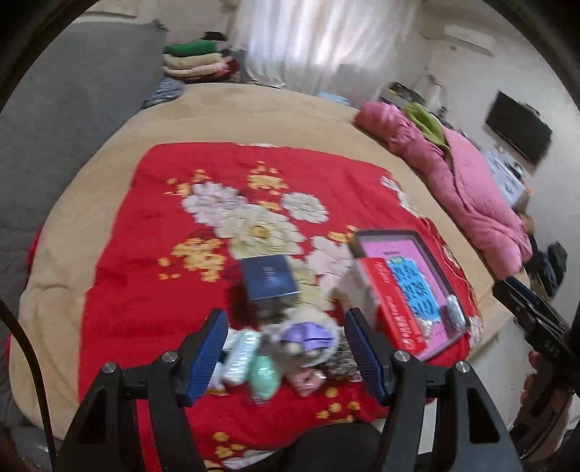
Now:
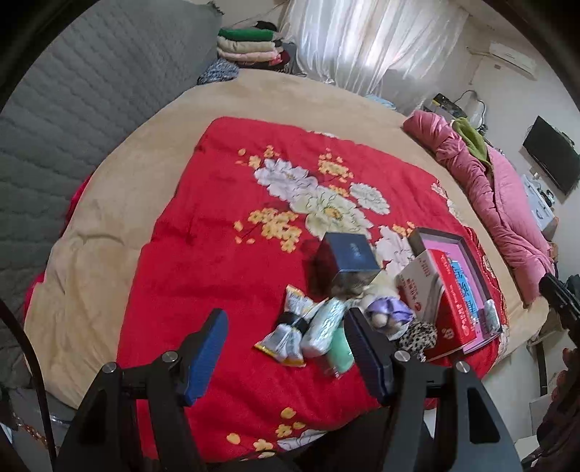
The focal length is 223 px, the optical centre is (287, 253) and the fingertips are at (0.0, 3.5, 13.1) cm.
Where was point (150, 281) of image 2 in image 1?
[95, 325]
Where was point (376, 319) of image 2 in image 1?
[286, 349]
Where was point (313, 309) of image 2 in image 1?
[232, 339]
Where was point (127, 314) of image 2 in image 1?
[80, 355]
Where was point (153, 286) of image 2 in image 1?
[97, 329]
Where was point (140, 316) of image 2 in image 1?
[89, 357]
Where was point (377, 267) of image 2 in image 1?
[296, 289]
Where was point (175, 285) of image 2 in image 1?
[113, 327]
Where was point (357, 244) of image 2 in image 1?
[275, 267]
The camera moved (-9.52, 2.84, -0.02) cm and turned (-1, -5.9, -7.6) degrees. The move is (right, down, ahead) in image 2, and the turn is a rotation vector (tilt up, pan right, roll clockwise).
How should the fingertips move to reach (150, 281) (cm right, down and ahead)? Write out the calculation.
Same point in image 1: (95, 325)
Lens distortion: too large to triangulate
Depth by eye: about 26.2 cm
Right of the camera: about -18.7 cm
Down from the camera: about 3.8 cm
Offset = (right, down, depth) - fingertips = (-18.7, 3.8, 26.2) - (0.0, 3.5, 13.1) = (-18.7, 0.3, 13.1) cm
Is that point where the fingertips would close? no
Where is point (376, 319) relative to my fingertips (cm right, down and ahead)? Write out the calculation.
Same point in image 1: (286, 349)
Lens distortion: too large to triangulate
Depth by eye: about 24.6 cm
Right of the camera: about 10.7 cm
Down from the camera: about 7.9 cm
Offset = (right, down, depth) - fingertips = (10.7, 7.9, 24.6) - (0.0, 3.5, 13.1) = (10.7, 4.4, 11.5) cm
Is that point where the fingertips would close? no
